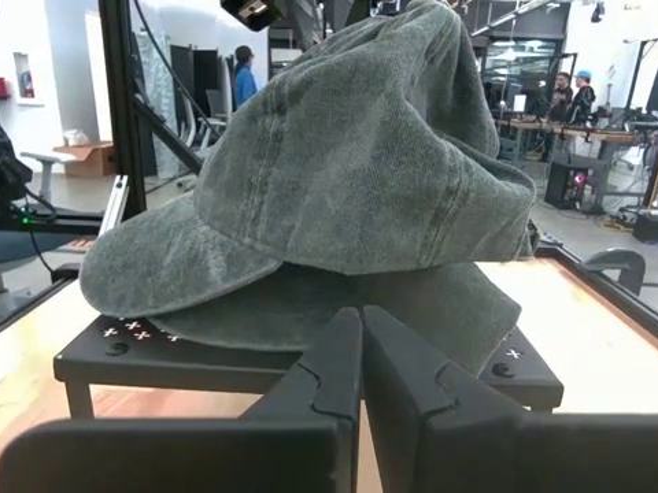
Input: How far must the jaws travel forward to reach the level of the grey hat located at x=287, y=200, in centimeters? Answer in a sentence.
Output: Ignoring sideways offset, the grey hat located at x=287, y=200 is ahead of the fingertips along the gripper's pointing direction by 7.2 centimeters.
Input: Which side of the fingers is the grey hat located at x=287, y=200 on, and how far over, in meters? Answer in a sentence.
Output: The lateral move that lines the hand up with the grey hat located at x=287, y=200 is 0.024 meters to the left.
